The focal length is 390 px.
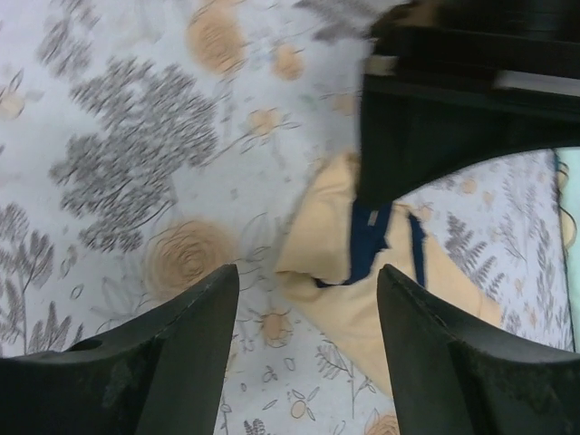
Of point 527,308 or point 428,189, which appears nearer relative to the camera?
point 428,189

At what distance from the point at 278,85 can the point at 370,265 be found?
0.351ft

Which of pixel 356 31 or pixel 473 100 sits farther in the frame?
pixel 356 31

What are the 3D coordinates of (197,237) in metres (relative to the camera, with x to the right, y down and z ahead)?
(-0.042, 0.009, 0.181)

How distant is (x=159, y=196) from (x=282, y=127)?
73 mm

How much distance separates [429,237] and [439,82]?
0.436ft

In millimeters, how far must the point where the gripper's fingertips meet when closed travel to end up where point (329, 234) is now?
51

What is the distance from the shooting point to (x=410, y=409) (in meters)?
0.099

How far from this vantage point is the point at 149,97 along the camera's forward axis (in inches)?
6.75

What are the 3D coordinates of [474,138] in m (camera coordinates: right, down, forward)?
(0.075, -0.032, 0.157)

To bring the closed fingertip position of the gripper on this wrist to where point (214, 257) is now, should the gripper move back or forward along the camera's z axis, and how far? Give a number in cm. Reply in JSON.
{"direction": "forward", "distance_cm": 3.6}

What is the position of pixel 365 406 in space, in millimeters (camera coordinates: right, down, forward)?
(46, 114, 232)

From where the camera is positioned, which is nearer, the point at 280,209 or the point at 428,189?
the point at 280,209

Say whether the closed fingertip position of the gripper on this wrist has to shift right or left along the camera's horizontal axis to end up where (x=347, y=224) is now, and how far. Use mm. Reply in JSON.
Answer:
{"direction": "right", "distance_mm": 24}

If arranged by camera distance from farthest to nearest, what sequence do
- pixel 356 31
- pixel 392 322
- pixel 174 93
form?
pixel 356 31 → pixel 174 93 → pixel 392 322

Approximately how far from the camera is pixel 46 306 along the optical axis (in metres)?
0.149

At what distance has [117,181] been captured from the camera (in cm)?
16.4

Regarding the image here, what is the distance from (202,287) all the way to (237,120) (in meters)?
0.103

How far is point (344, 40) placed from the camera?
23.2 centimetres

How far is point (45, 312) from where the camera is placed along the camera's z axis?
0.488 ft

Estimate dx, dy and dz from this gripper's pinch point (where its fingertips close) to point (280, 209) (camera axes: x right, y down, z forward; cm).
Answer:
(-1.1, -2.4, 5.6)

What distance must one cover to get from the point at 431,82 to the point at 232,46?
0.340 feet

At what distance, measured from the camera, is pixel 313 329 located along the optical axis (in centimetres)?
21.4

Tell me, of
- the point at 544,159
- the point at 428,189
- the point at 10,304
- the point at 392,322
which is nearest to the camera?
the point at 392,322

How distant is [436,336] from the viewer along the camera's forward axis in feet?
0.257

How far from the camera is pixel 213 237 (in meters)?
0.185

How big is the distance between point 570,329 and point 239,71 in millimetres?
411
